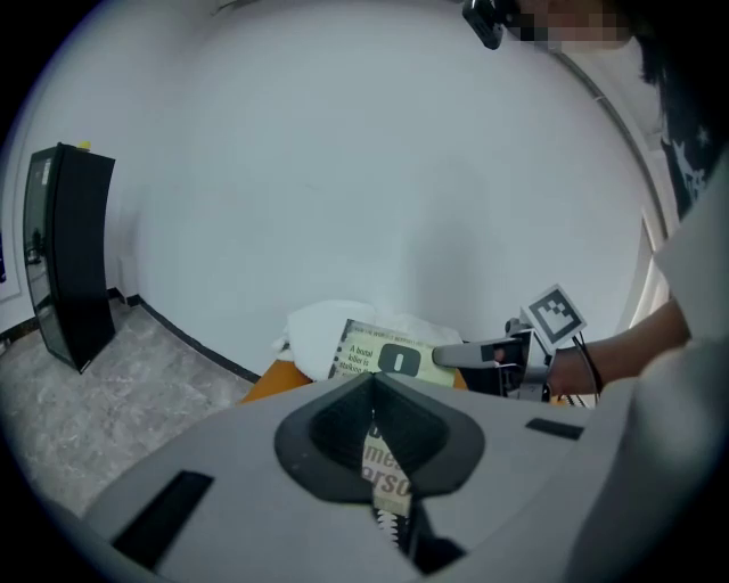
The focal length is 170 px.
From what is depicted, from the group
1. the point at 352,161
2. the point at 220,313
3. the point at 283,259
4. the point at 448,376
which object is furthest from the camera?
the point at 220,313

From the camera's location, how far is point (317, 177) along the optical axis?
47.2 cm

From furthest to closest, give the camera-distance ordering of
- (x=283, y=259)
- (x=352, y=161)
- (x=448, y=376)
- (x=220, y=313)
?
(x=220, y=313) → (x=283, y=259) → (x=352, y=161) → (x=448, y=376)

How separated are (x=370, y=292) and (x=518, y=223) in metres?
0.518

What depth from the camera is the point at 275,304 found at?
0.635m

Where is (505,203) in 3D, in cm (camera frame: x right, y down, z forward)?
(41.1, -26.3, 39.8)

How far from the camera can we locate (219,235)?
0.593 m

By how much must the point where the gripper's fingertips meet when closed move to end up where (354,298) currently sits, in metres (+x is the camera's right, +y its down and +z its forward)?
(-0.048, -0.028, 0.448)

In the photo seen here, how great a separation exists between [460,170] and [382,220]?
27.8 centimetres

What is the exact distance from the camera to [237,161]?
48.5 centimetres

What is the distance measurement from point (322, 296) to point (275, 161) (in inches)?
20.23

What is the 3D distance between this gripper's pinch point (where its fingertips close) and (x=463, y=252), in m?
0.477

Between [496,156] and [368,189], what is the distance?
0.408 meters

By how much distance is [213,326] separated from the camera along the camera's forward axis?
0.718 meters

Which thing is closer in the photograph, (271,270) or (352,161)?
(352,161)

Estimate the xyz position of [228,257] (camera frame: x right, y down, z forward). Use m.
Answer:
(-0.596, -0.143, 0.616)

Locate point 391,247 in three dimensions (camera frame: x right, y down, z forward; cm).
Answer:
(7.2, -12.9, 49.8)

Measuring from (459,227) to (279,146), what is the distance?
25.73 inches

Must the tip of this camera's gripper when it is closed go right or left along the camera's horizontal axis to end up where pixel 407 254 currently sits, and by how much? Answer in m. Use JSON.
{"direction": "right", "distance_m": 0.111}

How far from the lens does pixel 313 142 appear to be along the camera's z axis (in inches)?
17.25

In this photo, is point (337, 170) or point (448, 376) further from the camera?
point (337, 170)

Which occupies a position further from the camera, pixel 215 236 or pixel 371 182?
pixel 215 236

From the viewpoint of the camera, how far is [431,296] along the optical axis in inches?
20.17

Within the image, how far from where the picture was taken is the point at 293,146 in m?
0.449

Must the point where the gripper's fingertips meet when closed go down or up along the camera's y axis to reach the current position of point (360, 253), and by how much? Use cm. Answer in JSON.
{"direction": "up", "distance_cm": 17.0}

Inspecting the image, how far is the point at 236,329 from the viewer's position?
70.4 cm

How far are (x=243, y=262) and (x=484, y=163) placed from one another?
0.917 meters
